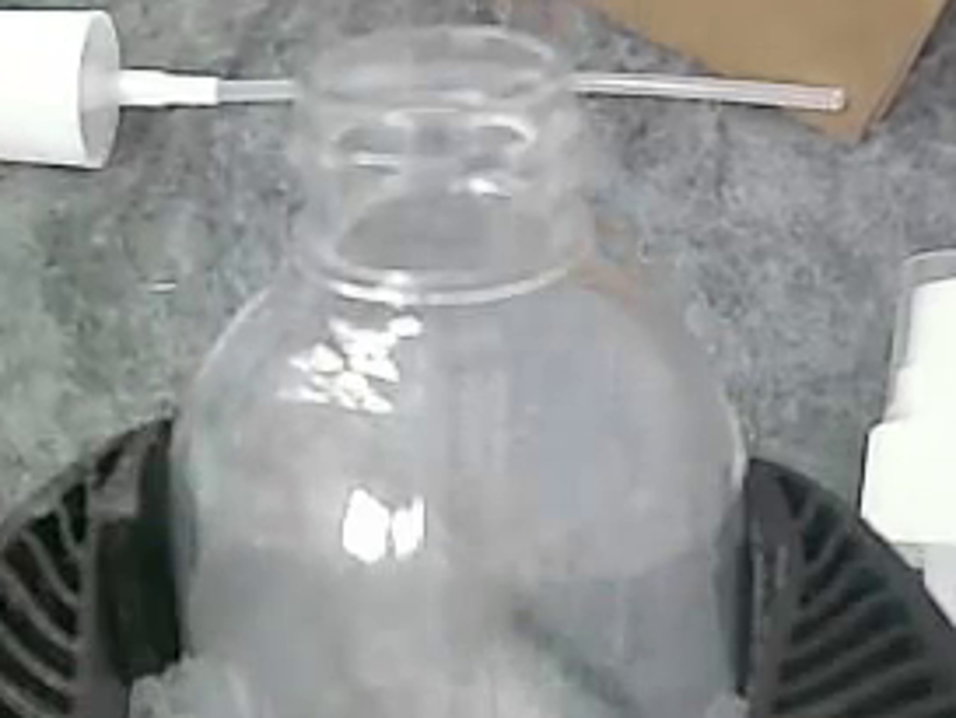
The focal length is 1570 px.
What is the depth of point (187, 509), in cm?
12.1
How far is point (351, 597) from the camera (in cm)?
11.3
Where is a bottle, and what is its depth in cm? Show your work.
Position in the image: (463, 450)
Endpoints: (180, 553), (733, 553)
Span in the image = 733 - 180 = 553 px
Real span ≈ 4.2 cm
Depth = focal length * real span / span in the image = 1570 * 4.2 / 553 = 11.9 cm
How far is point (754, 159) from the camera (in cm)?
24.2
